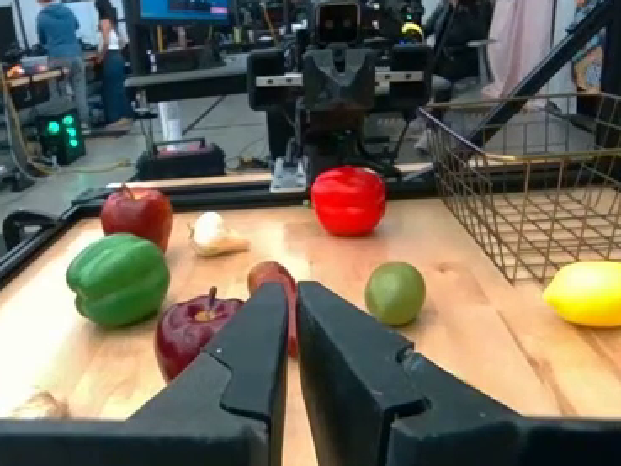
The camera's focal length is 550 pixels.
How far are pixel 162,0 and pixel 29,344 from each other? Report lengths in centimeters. 130.3 cm
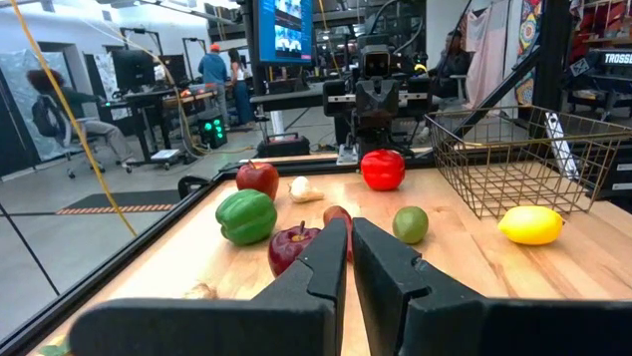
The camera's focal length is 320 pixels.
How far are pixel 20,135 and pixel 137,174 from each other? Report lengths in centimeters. 195.4 cm
